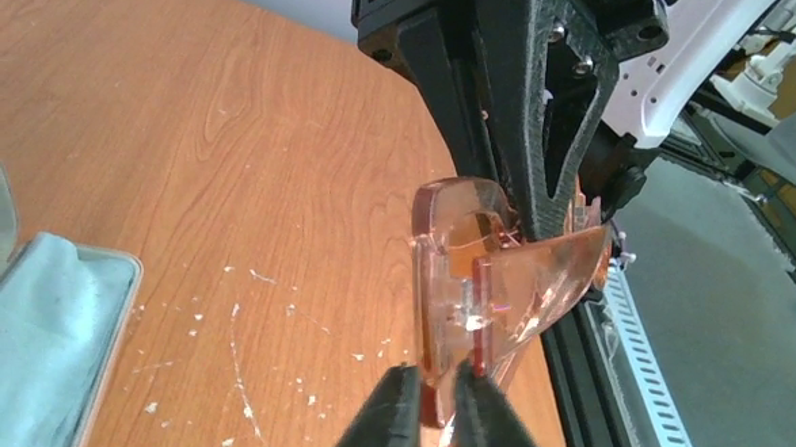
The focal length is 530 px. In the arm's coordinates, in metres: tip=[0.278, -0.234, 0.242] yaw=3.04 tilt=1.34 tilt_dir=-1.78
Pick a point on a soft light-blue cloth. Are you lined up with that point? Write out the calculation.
Soft light-blue cloth: pixel (61, 300)
Spot straight below the gripper: below the picture
Offset right in the picture ~ -0.137 m
Offset up in the picture ~ 0.144 m
Picture right, in the arm's axes = (cos(yaw), sin(yaw)) = (cos(3.04), sin(3.04)) = (-0.995, 0.101)
Picture up, in the arm's axes = (-sin(yaw), cos(yaw)) = (-0.101, -0.995)
Move = offset right * picture right + offset up * picture up = -0.137 * (-0.995, 0.101) + 0.144 * (-0.101, -0.995) = (0.122, -0.157) m
Target = tip + move = (0.278, -0.234) + (0.122, -0.157) = (0.400, -0.391) m
Length of the move = sqrt(0.122**2 + (-0.157)**2) = 0.199 m
Lined up (within 0.02 m)? 0.199 >= 0.02, so no
